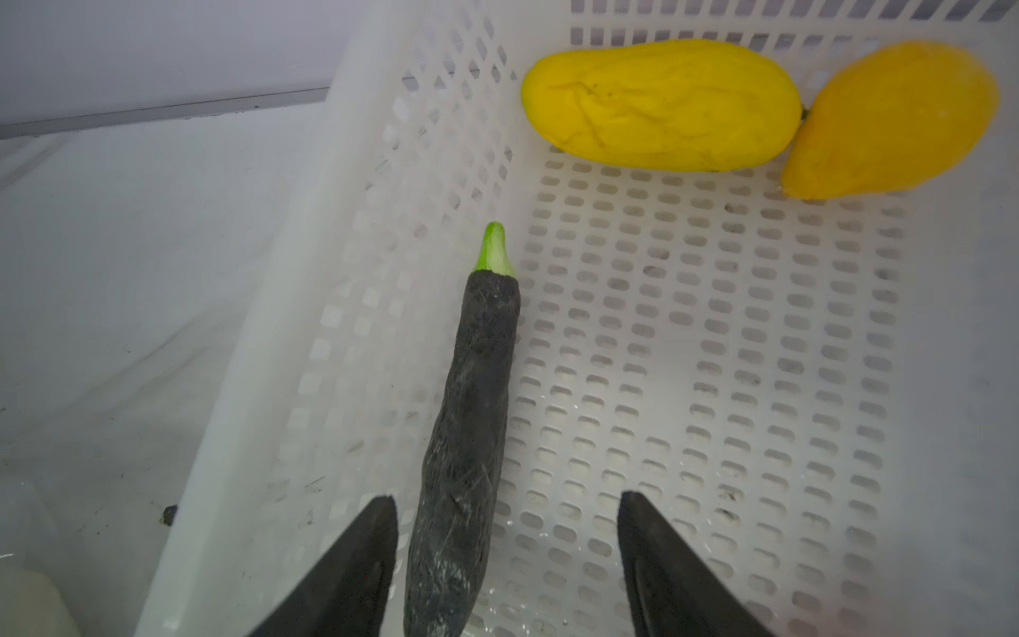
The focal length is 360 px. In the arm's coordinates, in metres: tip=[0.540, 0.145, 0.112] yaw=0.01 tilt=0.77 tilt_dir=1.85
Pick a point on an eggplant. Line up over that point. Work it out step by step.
Eggplant: pixel (451, 538)
Going straight down, the gripper lands at: (542, 465)
Gap right in the image ≈ -0.033 m
Gap up in the image ≈ -0.022 m
Image right, in the arm's axes = (cos(yaw), sin(yaw)) = (cos(0.01), sin(0.01)) = (1.000, 0.010)
Image up, in the arm's axes = (-sin(yaw), cos(yaw)) = (-0.010, 1.000)
Move = gap right · image right + gap up · image up = -0.033 · (1.000, 0.010) + (-0.022) · (-0.010, 1.000) = (-0.033, -0.022) m
New position = tip + move = (0.540, 0.145) + (-0.033, -0.022) = (0.507, 0.123) m
Distance to move = √((-0.033)² + (-0.022)²) = 0.040 m
Lined up before moving (within 0.02 m)? 0.040 ≥ 0.02, so no
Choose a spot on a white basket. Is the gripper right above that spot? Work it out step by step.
White basket: pixel (769, 350)
Going straight down, the gripper lands at: (542, 465)
Gap right in the image ≈ 0.105 m
Gap up in the image ≈ 0.049 m
Image right, in the arm's axes = (cos(yaw), sin(yaw)) = (cos(0.01), sin(0.01)) = (1.000, 0.010)
Image up, in the arm's axes = (-sin(yaw), cos(yaw)) = (-0.010, 1.000)
Move = gap right · image right + gap up · image up = 0.105 · (1.000, 0.010) + 0.049 · (-0.010, 1.000) = (0.105, 0.050) m
New position = tip + move = (0.540, 0.145) + (0.105, 0.050) = (0.645, 0.195) m
Distance to move = √(0.105² + 0.050²) = 0.116 m
Lined up (within 0.02 m)? 0.116 ≥ 0.02, so no
